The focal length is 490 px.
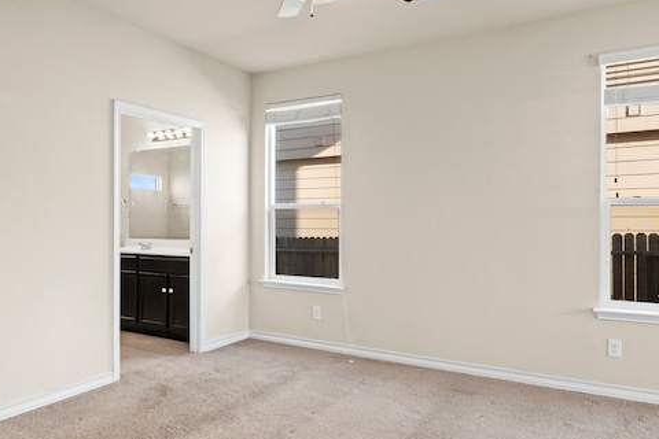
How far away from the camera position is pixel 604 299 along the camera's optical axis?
11.0 feet

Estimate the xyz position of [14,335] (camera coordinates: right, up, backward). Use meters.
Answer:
(-1.92, -0.70, -2.96)

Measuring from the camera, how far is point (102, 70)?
344 centimetres

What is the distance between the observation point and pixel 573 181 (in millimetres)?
3412

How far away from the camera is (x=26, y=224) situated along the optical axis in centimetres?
301

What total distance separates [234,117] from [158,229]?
190 cm

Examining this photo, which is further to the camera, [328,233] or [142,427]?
[328,233]

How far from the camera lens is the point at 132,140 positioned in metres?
5.83

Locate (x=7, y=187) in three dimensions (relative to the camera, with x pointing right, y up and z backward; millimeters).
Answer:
(-1929, 194, -2906)

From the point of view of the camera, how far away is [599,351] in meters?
3.33

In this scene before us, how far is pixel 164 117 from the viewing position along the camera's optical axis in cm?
389

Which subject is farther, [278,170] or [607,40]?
[278,170]

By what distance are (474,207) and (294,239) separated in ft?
5.88

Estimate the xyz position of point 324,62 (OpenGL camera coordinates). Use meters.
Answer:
(-0.04, 1.44, -4.42)

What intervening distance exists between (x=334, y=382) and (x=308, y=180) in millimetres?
1912

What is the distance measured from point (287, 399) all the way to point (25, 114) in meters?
2.45

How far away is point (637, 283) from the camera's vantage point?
3327 mm

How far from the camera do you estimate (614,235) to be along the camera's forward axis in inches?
133

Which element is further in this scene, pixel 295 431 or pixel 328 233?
pixel 328 233

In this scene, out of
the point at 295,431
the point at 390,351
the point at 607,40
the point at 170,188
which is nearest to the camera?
the point at 295,431

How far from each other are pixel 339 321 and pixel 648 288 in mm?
2377

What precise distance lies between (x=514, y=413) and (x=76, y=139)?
11.0ft

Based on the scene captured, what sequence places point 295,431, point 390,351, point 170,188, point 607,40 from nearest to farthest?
point 295,431 < point 607,40 < point 390,351 < point 170,188
